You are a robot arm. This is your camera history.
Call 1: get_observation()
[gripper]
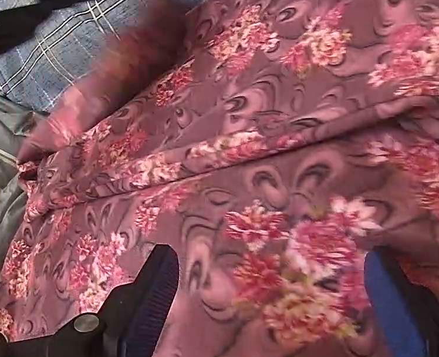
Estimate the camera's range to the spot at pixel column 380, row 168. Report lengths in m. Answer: 0.126
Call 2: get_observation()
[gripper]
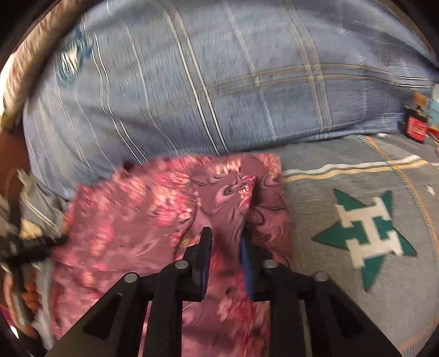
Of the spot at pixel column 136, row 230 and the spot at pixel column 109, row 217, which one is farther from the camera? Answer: spot at pixel column 109, row 217
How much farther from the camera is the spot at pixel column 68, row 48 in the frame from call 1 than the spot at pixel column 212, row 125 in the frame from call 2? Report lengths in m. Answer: 0.252
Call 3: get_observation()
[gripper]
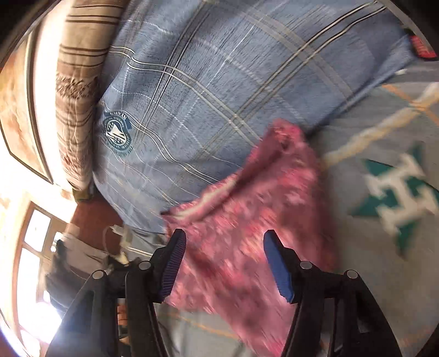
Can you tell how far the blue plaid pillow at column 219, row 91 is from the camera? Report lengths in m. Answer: 0.214
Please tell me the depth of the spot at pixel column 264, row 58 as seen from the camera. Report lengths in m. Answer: 0.159
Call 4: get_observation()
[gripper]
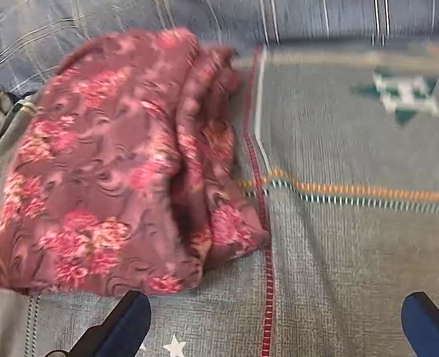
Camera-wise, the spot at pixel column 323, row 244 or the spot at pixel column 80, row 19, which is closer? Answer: spot at pixel column 323, row 244
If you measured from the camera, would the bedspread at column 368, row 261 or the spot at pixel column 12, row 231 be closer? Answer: bedspread at column 368, row 261
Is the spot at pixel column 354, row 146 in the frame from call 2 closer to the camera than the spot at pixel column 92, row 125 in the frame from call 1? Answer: yes
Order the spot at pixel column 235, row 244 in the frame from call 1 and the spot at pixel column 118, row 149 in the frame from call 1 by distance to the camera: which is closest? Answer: spot at pixel column 235, row 244 in the frame from call 1
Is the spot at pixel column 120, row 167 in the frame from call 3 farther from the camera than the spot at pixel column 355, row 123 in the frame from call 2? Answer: yes
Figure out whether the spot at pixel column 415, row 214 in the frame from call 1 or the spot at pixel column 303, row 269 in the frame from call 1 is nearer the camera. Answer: spot at pixel column 415, row 214 in the frame from call 1
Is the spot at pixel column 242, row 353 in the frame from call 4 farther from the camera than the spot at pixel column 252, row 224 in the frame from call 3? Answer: no
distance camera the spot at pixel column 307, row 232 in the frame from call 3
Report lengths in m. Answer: 0.126
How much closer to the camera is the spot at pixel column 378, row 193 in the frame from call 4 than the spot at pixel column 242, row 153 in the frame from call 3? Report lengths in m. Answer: 0.080
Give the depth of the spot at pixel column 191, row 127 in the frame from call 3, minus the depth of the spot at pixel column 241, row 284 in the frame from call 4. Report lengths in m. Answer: 0.099
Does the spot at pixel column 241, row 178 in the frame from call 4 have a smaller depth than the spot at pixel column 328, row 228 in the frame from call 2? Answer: no
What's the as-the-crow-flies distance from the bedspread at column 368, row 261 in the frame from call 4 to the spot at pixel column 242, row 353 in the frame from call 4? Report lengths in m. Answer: 0.091
